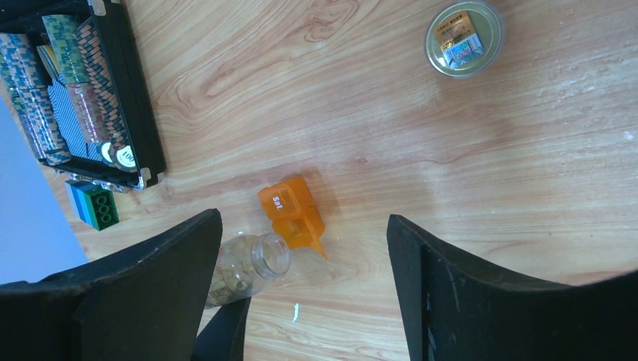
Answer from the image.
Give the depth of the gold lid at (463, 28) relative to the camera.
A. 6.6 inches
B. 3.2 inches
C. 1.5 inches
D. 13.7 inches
A
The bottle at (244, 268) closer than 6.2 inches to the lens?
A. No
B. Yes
A
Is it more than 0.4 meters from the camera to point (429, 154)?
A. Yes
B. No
B
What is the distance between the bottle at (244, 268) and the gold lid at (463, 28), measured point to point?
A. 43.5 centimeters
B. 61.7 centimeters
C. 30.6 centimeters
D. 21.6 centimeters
D
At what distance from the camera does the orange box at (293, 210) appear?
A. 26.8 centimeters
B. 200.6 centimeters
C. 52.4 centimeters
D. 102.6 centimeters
A
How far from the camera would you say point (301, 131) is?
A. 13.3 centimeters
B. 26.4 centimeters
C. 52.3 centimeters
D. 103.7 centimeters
B
